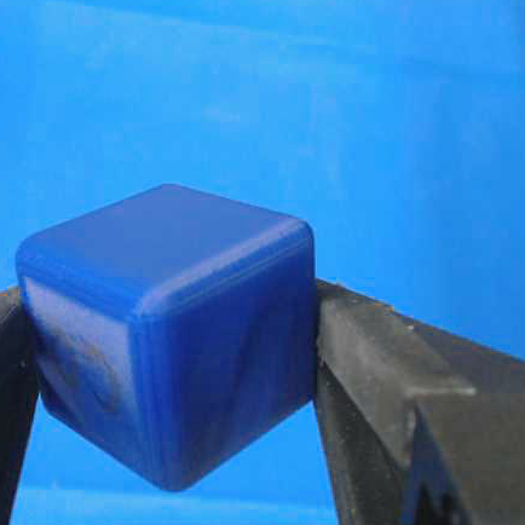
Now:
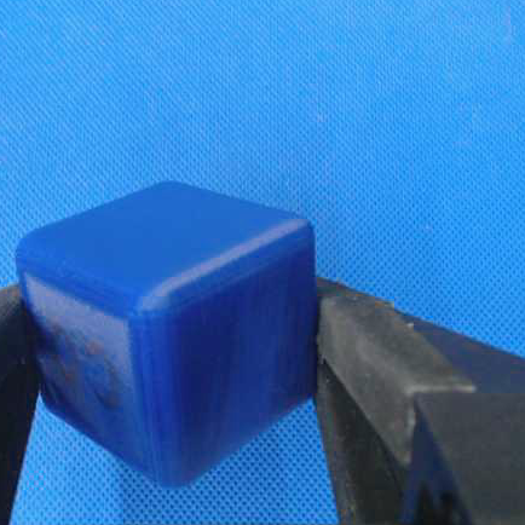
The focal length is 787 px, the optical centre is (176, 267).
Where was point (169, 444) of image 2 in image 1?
moved
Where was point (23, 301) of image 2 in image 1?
on the gripper
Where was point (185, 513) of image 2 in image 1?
hidden
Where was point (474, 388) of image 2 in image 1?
on the gripper
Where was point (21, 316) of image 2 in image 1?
on the gripper
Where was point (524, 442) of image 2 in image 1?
on the gripper
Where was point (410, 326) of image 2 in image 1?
on the gripper
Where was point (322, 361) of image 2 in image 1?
on the gripper
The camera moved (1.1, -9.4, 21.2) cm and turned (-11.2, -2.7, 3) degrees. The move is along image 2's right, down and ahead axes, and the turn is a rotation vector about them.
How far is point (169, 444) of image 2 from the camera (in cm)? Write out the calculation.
Same point in image 1: it moved, so can't triangulate
Estimated depth ≈ 12.0 cm
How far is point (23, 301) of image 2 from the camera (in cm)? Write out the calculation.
Same point in image 1: it moves with the camera, so can't triangulate
Estimated depth ≈ 13.7 cm
